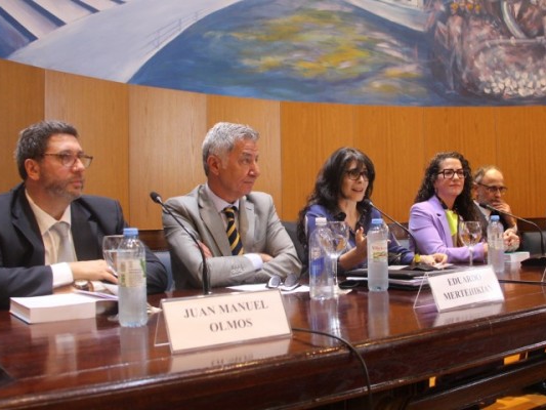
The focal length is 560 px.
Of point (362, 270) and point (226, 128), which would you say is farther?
point (226, 128)

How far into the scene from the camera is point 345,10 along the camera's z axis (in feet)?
19.1

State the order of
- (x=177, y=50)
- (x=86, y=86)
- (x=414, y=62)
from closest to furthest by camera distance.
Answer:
(x=86, y=86) < (x=177, y=50) < (x=414, y=62)

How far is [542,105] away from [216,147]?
4.91 meters

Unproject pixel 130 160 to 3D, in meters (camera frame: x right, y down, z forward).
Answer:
(-1.11, -0.35, 4.49)

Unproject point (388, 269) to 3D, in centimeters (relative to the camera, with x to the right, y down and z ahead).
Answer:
(37, 20, 177)

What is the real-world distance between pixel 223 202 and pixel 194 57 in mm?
3204

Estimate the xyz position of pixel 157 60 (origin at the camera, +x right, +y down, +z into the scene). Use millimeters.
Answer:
(-997, -1245, 4945)

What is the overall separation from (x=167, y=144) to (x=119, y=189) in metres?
0.56

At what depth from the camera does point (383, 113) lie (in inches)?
221

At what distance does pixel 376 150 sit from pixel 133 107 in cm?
239

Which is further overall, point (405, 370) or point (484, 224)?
point (484, 224)

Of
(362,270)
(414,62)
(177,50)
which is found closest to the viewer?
(362,270)

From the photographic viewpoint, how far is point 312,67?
567 cm

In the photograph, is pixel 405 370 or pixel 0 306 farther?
pixel 0 306

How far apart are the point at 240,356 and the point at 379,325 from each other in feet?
1.07

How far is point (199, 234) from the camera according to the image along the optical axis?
2.17m

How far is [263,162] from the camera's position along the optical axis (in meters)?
5.11

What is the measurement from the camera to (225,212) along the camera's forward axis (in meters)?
2.28

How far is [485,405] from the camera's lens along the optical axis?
2.25 metres

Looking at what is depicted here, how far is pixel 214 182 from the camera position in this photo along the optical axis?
228cm

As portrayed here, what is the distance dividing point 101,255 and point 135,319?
38.3 inches

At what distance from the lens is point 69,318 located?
125cm
